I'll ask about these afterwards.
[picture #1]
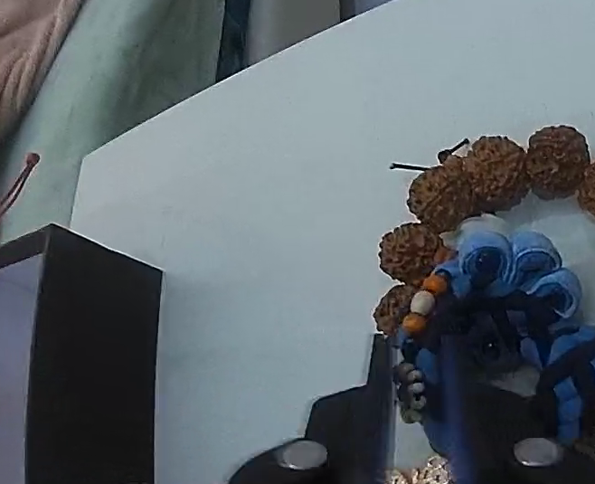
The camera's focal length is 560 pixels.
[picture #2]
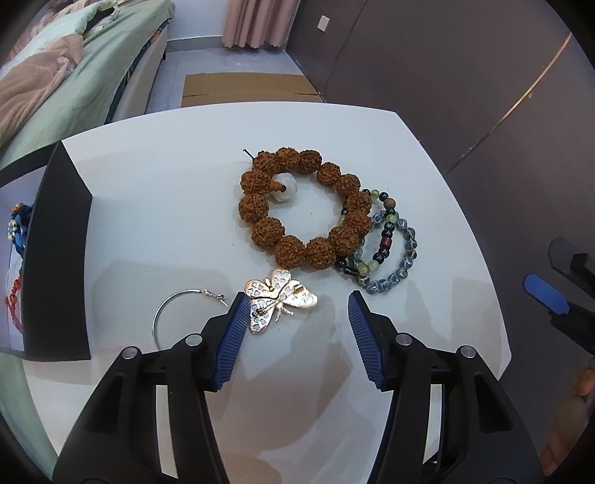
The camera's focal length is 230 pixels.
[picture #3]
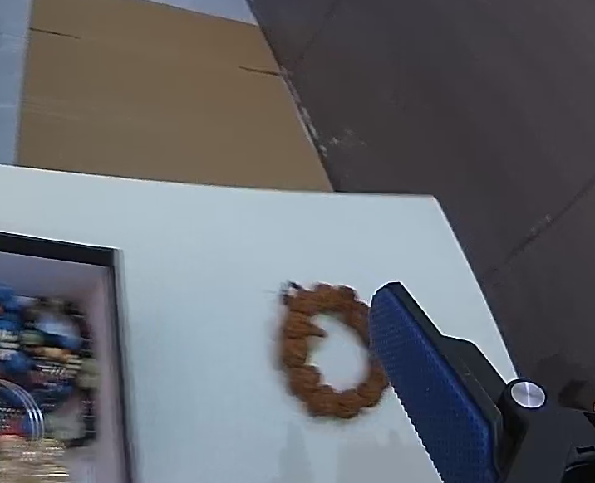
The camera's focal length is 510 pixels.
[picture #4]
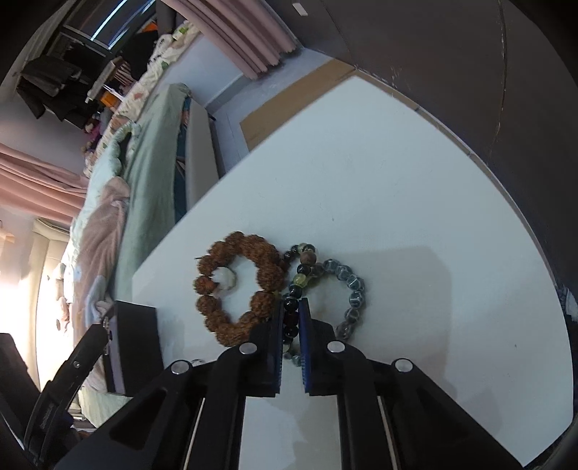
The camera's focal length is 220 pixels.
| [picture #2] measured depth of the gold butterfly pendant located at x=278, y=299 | 12.9 cm |
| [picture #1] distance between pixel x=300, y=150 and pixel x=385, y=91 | 4.1 cm |
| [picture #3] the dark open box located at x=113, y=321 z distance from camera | 21.2 cm |
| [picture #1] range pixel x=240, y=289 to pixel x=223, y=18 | 37.5 cm |
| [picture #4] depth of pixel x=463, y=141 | 47.2 cm |
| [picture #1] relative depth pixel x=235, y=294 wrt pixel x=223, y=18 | -29.1 cm |
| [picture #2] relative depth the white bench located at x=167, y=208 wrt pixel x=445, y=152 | -39.1 cm |
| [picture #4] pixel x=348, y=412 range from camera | 4.7 cm |
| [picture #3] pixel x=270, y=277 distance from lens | 35.0 cm |
